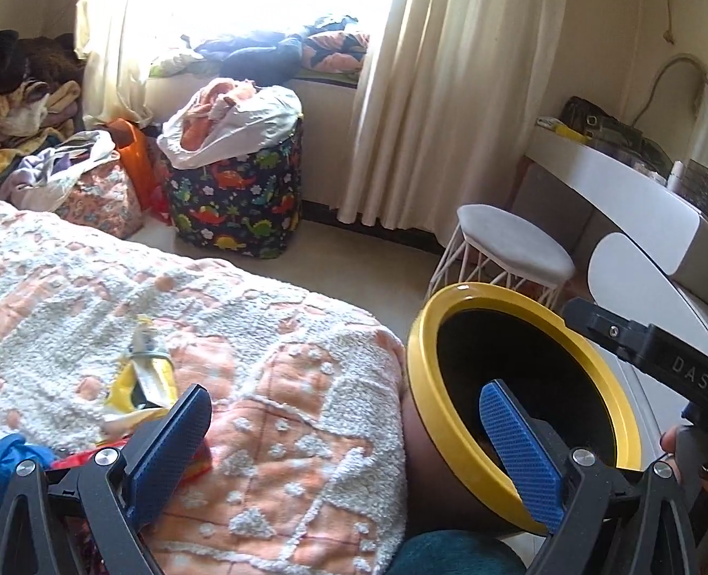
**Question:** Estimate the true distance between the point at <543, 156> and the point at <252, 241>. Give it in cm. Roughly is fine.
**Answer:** Looks like 112 cm.

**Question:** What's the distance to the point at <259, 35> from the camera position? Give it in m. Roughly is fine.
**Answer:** It's about 1.11 m away.

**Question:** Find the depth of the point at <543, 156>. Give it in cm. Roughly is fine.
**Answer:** It's roughly 101 cm from the lens.

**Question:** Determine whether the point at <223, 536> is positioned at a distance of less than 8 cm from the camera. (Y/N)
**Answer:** N

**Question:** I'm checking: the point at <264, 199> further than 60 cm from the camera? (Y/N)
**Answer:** Y

